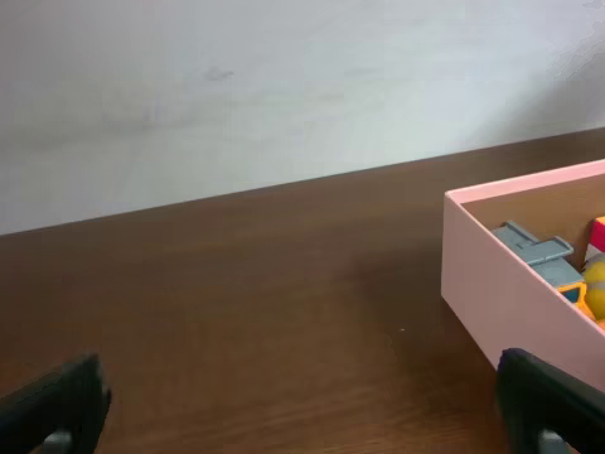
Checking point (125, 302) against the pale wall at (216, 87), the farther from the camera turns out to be the pale wall at (216, 87).
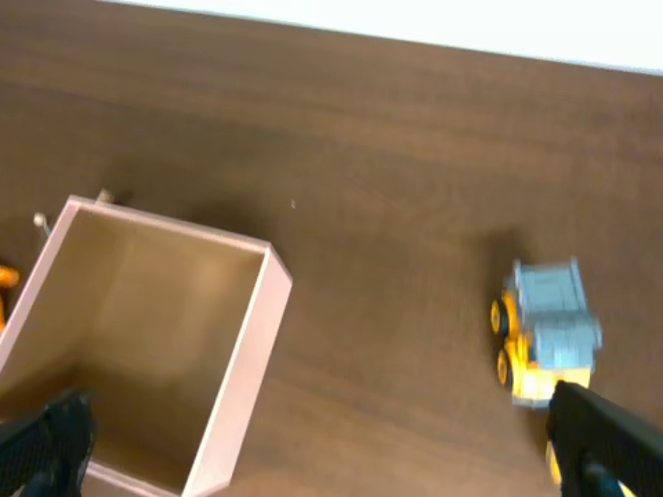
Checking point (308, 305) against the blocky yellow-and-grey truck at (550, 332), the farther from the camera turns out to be point (308, 305).
